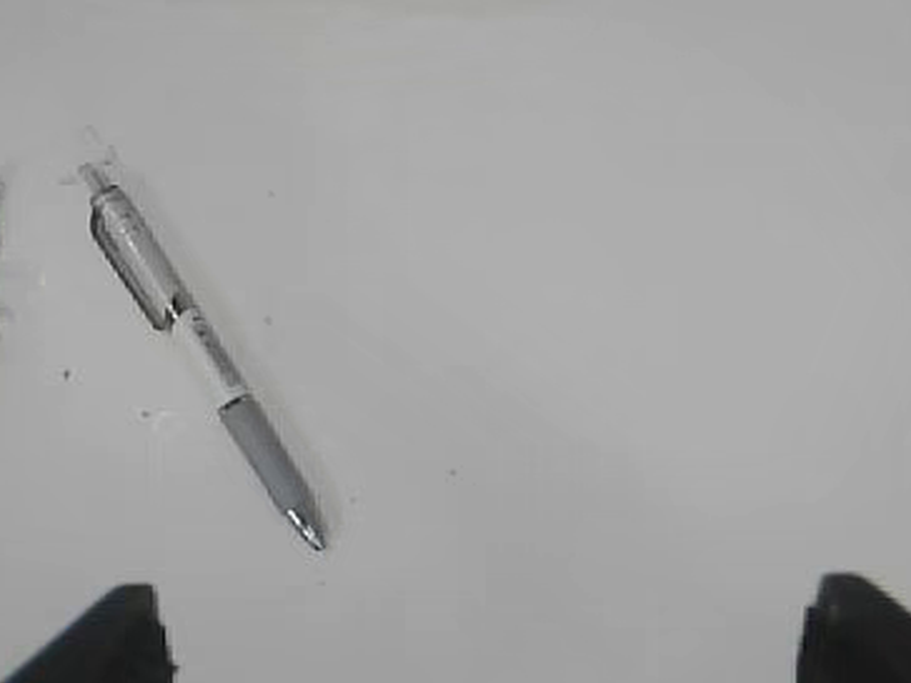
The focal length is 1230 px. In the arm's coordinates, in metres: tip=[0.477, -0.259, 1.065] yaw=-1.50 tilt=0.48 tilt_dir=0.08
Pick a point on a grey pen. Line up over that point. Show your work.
Grey pen: pixel (121, 231)
Where the gripper would land: (468, 485)
Offset right in the picture ≈ -0.113 m
Offset up in the picture ≈ 0.084 m
Picture right, in the arm's axes = (cos(yaw), sin(yaw)) = (cos(-1.50), sin(-1.50)) = (0.071, -0.997)
Picture up, in the arm's axes = (-sin(yaw), cos(yaw)) = (0.997, 0.071)
Move = offset right × picture right + offset up × picture up = -0.113 × (0.071, -0.997) + 0.084 × (0.997, 0.071) = (0.076, 0.119) m
New position = tip + move = (0.477, -0.259) + (0.076, 0.119) = (0.553, -0.140) m
Distance to move = √(0.076² + 0.119²) = 0.141 m
Lined up to begin with (within 0.02 m)? 0.141 ≥ 0.02, so no
